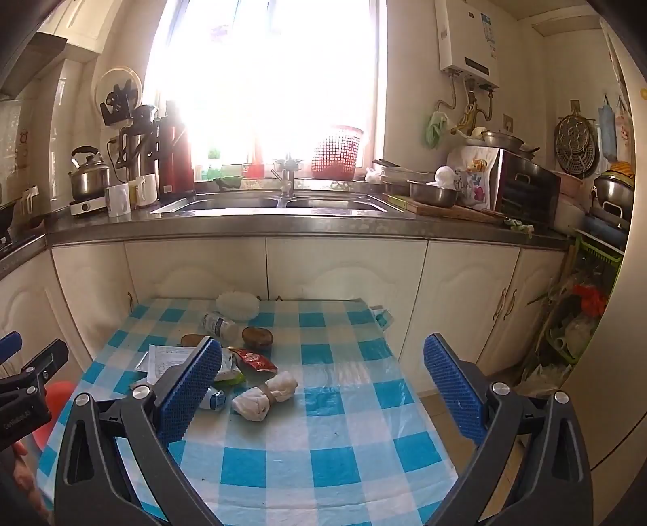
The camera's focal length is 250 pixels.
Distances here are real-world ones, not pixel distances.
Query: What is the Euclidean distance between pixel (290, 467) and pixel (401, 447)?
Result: 14.6 centimetres
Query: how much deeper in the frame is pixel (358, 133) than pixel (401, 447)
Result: 62.8 centimetres
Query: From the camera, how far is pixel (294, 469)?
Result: 22.8 centimetres
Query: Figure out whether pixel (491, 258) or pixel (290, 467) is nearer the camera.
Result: pixel (290, 467)
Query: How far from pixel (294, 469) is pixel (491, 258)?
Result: 75.1 centimetres
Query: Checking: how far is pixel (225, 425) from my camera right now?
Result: 27.6 centimetres
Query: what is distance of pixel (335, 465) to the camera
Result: 23.7 centimetres
